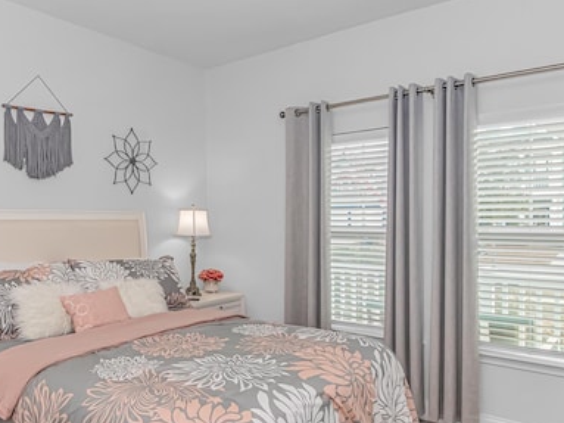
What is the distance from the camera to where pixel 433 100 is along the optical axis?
11.6 ft

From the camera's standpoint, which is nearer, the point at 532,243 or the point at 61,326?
the point at 61,326

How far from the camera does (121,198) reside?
3914mm

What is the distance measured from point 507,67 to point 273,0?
147 cm

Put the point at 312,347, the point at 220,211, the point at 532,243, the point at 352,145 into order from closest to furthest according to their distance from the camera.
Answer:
the point at 312,347 < the point at 532,243 < the point at 352,145 < the point at 220,211

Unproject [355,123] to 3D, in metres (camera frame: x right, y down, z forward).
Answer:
(0.52, -0.65, 3.93)

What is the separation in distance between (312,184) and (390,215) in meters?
0.66

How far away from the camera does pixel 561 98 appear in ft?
10.4

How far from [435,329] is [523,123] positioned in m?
1.34

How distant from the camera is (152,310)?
303 centimetres

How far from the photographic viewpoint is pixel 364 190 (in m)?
3.91

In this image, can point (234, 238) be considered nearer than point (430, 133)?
No

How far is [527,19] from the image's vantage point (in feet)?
10.7

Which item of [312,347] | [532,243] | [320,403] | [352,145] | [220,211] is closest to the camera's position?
[320,403]

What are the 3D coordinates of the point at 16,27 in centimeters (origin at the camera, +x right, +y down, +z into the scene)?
(-171, -119, 318)

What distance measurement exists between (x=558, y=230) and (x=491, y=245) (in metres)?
0.37

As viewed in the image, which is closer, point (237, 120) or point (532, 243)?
point (532, 243)

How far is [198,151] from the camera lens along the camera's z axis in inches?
183

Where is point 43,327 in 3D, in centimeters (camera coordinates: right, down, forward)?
(-120, 59, 252)

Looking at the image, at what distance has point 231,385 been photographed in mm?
1899

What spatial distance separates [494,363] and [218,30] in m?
2.87

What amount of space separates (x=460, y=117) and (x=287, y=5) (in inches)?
51.2

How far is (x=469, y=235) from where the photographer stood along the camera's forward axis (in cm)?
331
